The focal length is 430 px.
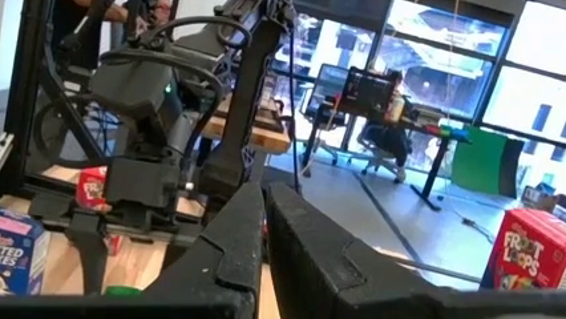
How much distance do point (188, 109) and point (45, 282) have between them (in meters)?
0.313

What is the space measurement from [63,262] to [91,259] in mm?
278

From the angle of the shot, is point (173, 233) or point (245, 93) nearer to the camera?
point (173, 233)

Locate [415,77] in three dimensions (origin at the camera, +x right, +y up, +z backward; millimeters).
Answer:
(1268, 800, -4342)

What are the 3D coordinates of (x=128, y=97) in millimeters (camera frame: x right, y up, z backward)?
(-119, 47, -318)

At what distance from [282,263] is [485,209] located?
16.403 feet

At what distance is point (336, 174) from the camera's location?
15.787 feet

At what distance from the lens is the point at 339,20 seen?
13.294ft

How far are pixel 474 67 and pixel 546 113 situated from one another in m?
0.878

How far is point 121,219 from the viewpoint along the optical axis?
1.166 feet

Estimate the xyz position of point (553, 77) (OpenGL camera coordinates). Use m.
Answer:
(2.615, 0.806, -4.492)

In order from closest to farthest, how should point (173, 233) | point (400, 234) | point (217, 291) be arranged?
1. point (217, 291)
2. point (173, 233)
3. point (400, 234)

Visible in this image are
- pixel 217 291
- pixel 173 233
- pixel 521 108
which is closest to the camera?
pixel 217 291

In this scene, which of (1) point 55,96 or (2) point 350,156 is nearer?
(1) point 55,96

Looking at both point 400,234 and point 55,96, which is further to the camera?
point 400,234

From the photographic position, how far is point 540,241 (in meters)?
0.361

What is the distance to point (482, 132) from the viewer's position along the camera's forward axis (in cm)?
438.1

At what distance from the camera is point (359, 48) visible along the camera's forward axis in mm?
4161

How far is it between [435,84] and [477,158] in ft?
2.723

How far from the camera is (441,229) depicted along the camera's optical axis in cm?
398.3

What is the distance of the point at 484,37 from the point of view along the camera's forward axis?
4.330 m

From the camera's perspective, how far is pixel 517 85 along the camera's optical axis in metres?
4.495

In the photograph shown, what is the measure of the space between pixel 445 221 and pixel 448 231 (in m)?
0.310
